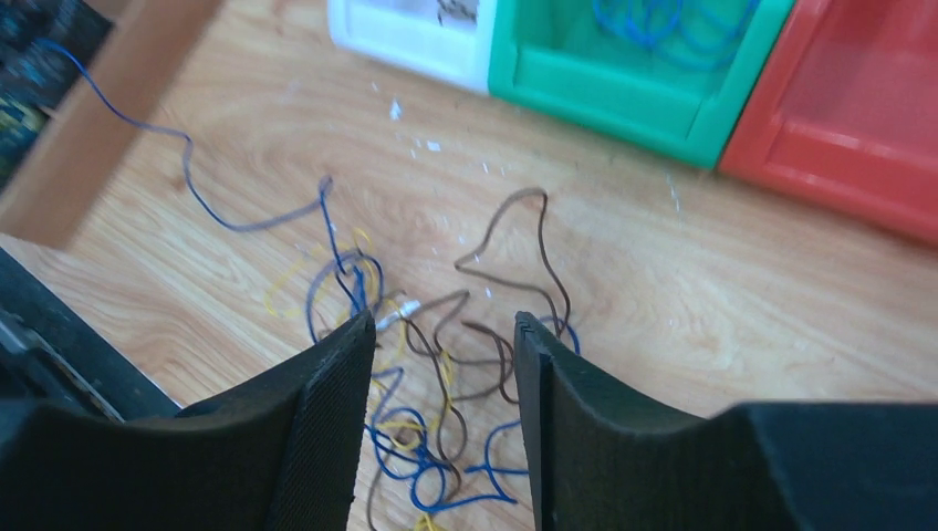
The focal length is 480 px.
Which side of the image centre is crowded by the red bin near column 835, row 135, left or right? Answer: right
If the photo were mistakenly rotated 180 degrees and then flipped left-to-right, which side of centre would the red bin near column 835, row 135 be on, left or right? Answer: right
